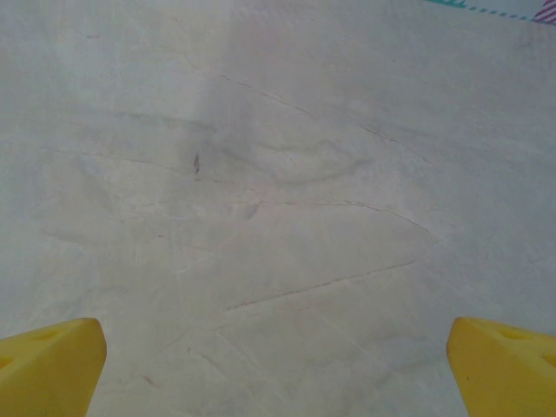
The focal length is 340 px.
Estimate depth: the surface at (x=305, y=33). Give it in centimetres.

28 cm

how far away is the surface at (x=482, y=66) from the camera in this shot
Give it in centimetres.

30 cm

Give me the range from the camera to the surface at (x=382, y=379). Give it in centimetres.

14 cm

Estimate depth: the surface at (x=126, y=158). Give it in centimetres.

18 cm

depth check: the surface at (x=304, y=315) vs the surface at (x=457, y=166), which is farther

The surface at (x=457, y=166)

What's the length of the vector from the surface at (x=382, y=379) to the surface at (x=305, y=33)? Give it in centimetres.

26 cm

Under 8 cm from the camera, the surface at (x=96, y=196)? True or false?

False

